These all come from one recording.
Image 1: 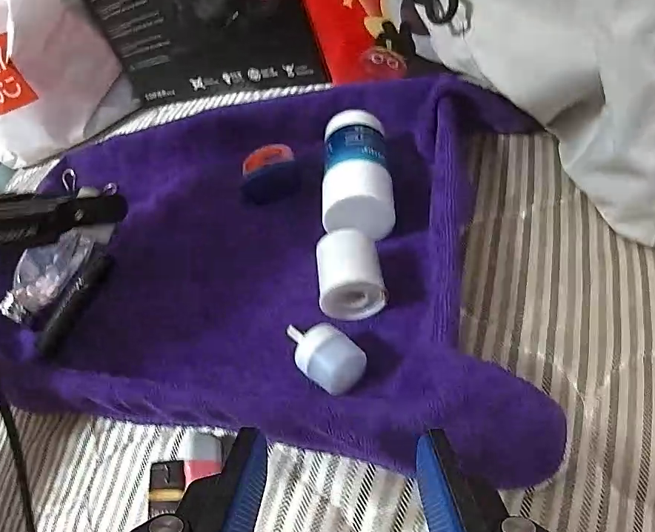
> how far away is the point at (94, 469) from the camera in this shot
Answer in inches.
8.0
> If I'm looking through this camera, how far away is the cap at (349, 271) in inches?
7.6
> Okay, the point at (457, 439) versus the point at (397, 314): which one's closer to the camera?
point at (457, 439)
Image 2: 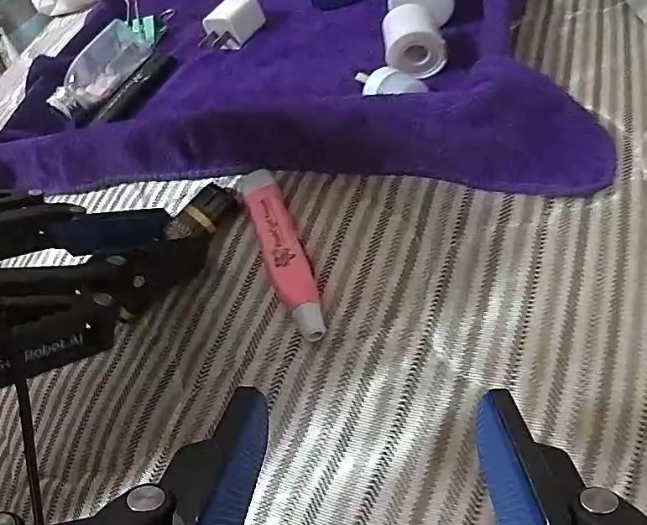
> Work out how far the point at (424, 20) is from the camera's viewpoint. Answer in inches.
9.1
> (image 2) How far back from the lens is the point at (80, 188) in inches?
11.3
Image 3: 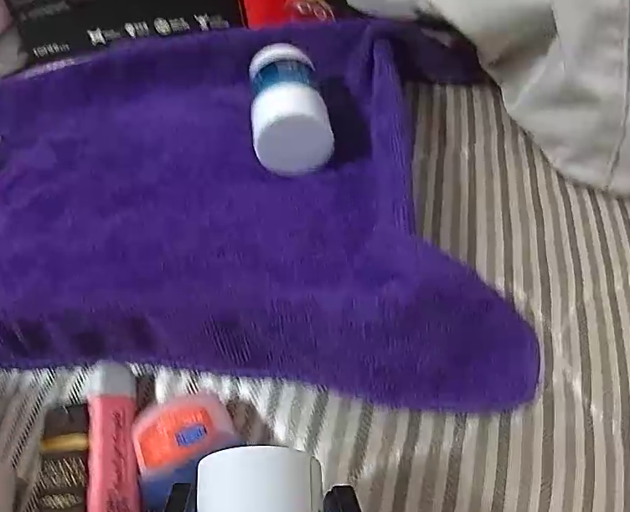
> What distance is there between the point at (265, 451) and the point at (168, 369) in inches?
3.4
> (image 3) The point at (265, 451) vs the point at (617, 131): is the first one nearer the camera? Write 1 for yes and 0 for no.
1
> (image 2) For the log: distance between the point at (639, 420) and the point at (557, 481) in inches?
3.3
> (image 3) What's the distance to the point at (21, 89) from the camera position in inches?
12.3
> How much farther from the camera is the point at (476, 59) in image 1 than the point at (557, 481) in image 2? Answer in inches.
4.2
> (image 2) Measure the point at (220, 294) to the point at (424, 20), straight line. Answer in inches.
6.4
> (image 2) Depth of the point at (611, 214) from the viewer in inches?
7.0
